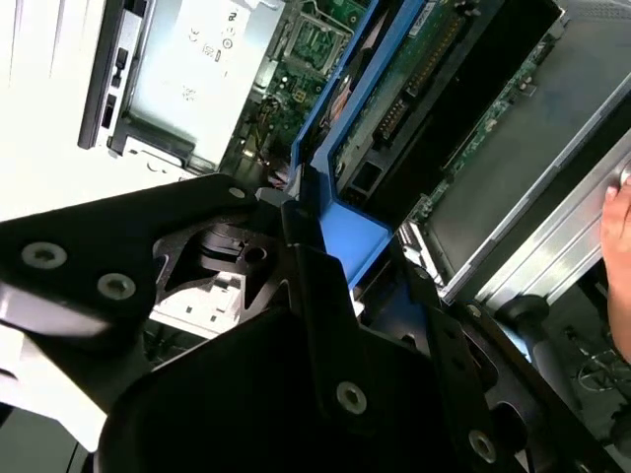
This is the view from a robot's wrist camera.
In this picture, how far from the camera is the blue bracket at (346, 232)? Answer in a sentence.
The camera is 0.124 metres from the blue bracket at (346, 232).
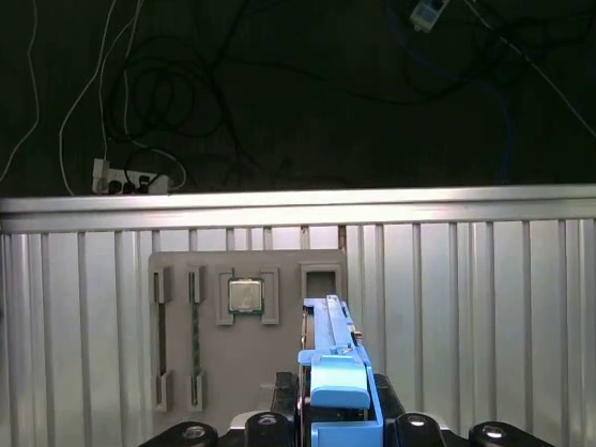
In this picture, how far from the camera is the grey fixture tray at (247, 376)? Answer in a sentence.
The camera is 0.445 metres from the grey fixture tray at (247, 376).
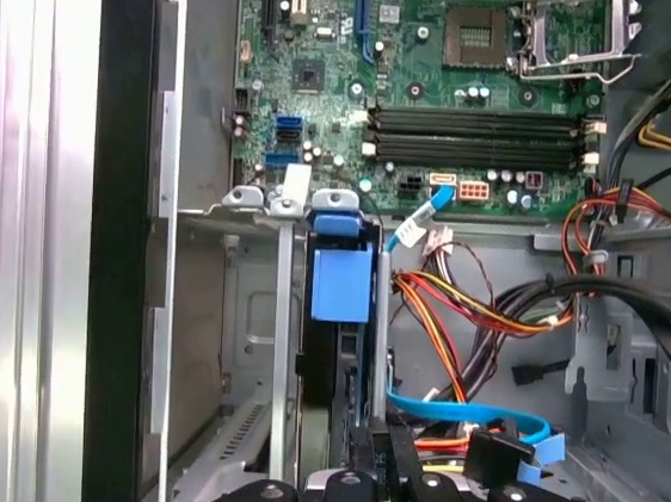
In this picture, how far from the camera is the motherboard at (448, 92)? Answer in a sentence.
The camera is 0.315 metres from the motherboard at (448, 92).
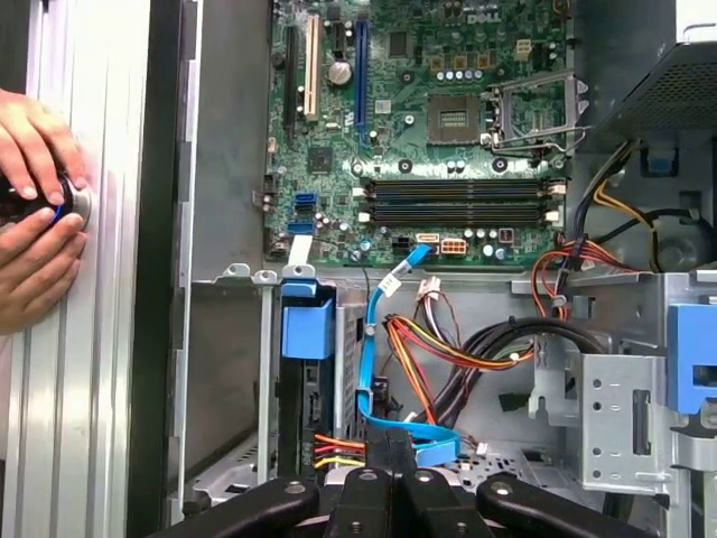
In this picture, how far from the camera is pixel (229, 341)? Answer in a sentence.
The camera is 0.327 metres from pixel (229, 341).
